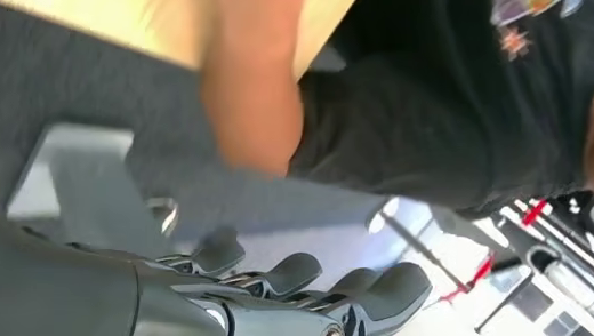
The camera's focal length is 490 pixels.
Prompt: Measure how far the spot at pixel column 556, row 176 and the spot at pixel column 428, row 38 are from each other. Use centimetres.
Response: It's about 22.1 cm.

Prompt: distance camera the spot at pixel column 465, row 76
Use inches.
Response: That's 21.9 in.

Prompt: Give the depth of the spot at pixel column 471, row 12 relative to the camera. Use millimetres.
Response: Approximately 578 mm.

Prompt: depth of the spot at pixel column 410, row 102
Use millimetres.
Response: 519 mm, roughly.

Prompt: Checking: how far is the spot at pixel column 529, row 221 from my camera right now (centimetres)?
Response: The camera is 172.8 cm from the spot at pixel column 529, row 221.

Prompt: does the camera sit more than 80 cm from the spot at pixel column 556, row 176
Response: No.

